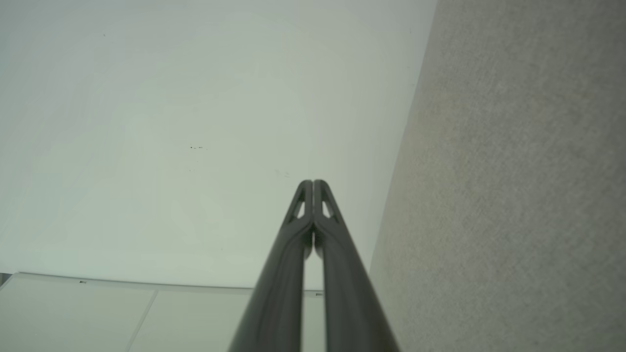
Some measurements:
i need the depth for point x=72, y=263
91.3 cm

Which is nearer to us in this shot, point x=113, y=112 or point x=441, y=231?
Point x=441, y=231

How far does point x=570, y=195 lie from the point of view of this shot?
12.6 cm

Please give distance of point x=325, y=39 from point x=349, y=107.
15.9 cm

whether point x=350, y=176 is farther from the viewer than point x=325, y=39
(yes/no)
Yes

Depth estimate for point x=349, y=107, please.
58.1 cm

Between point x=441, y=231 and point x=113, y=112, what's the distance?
76.7 cm

